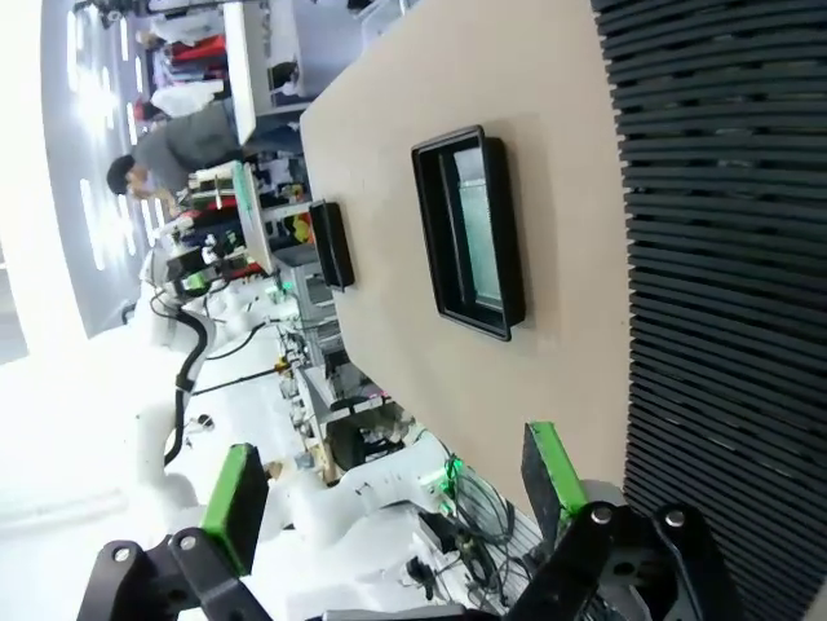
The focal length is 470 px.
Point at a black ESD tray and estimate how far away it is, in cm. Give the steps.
Pixel: (460, 167)
Edges: (455, 132), (486, 332)
Size in the image = sqrt((486 - 455)^2 + (332 - 132)^2) = 202 px
Physical size ≈ 19.2 cm
Depth = focal length * physical size / size in the image = 470 * 19.2 / 202 = 44.7 cm
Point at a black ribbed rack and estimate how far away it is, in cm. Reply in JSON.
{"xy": [719, 83], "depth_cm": 17.3}
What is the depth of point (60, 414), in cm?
345.1
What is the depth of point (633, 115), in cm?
23.1
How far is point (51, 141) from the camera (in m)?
3.01
